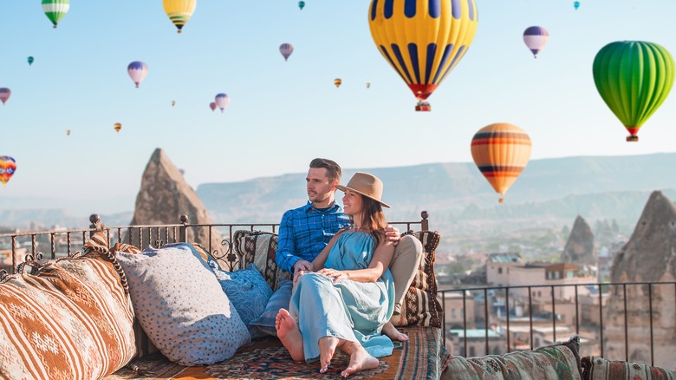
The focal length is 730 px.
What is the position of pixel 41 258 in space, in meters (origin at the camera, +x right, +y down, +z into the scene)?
(-1.58, 0.37, 3.87)

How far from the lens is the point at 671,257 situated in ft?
122

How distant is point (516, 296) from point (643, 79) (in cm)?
5616

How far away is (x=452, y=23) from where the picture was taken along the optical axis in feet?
39.3

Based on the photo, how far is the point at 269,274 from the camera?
428cm

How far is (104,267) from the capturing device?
10.3 ft

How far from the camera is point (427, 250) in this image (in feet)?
14.2

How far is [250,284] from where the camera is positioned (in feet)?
12.9

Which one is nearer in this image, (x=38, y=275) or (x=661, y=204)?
(x=38, y=275)

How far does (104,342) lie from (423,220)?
3.07 m

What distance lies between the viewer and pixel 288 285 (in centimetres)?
399

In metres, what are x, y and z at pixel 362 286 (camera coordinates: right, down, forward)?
(0.12, 0.48, 3.57)

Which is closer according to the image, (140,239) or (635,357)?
(140,239)

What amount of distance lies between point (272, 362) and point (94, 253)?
0.93 m

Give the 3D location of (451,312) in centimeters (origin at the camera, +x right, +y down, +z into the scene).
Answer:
(912, 988, 5844)

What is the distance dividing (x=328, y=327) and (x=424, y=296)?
3.51 ft

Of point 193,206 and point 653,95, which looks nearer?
point 653,95

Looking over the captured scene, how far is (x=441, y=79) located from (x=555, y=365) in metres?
9.30

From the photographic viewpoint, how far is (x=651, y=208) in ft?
125

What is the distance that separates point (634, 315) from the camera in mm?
34969

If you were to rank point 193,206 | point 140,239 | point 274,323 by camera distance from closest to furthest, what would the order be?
point 274,323 < point 140,239 < point 193,206

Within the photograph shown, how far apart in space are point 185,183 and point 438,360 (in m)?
27.8

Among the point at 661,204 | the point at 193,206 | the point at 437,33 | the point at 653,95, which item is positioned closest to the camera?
the point at 437,33
